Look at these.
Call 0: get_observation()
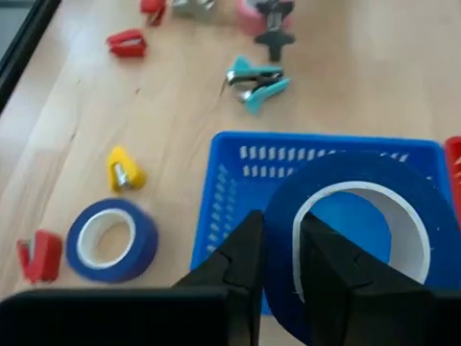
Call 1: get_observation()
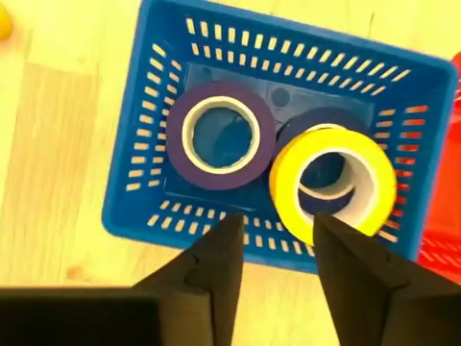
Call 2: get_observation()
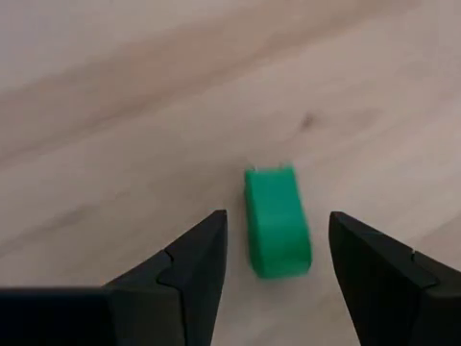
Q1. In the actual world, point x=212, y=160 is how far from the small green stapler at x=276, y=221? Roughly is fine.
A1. ~0.03 meters

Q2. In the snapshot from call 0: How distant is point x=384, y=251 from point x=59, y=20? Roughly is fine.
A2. ~0.43 meters

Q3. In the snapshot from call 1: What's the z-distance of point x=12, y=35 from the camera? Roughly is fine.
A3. ~0.20 meters

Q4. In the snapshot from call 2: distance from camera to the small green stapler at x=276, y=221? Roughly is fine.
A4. ~0.10 meters

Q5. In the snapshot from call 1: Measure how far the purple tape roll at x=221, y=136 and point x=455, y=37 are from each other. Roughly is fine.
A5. ~0.17 meters

